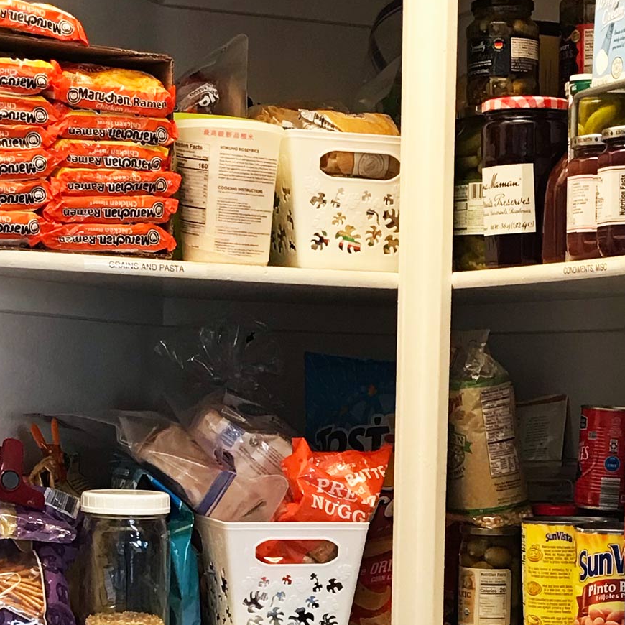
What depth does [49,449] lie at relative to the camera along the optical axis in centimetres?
158

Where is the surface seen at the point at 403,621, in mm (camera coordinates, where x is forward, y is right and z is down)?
(1463, 115, 391)

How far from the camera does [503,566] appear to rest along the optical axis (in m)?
1.50

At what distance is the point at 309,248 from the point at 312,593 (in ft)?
1.46

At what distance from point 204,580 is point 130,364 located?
45 cm

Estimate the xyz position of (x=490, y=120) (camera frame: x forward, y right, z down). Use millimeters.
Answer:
(1439, 224, -242)

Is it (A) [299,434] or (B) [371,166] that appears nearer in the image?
(B) [371,166]

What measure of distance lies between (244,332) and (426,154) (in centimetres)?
46

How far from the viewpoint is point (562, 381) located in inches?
69.0

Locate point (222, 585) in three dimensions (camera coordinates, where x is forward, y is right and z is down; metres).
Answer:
(1.48, -0.12, 0.35)

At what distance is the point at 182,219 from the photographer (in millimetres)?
1482

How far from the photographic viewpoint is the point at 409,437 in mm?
1466

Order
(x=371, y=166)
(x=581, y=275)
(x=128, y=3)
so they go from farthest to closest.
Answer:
(x=128, y=3), (x=371, y=166), (x=581, y=275)

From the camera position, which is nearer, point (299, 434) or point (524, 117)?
point (524, 117)

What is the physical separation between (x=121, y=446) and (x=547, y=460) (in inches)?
24.7

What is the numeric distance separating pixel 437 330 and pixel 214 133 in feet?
1.24

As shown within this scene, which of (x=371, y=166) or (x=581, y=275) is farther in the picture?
(x=371, y=166)

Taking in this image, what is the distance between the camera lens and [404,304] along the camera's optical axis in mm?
1472

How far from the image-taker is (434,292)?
1.46m

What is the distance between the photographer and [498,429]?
1.51 metres

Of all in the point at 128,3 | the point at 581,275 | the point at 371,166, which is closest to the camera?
the point at 581,275

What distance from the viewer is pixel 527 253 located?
4.69 ft

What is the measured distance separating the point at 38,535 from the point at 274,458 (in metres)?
0.33
